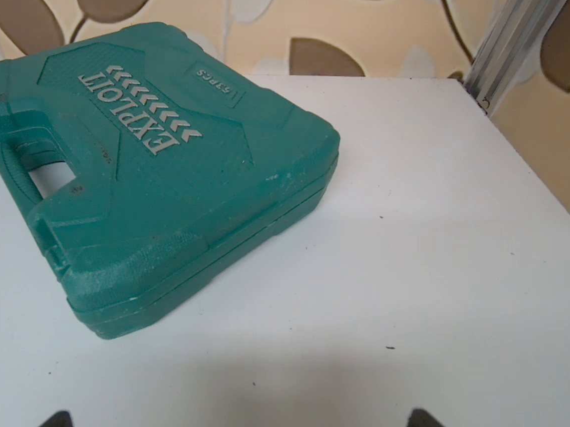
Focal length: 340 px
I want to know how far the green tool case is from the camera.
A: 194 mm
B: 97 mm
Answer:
A
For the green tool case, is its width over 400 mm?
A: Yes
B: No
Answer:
B
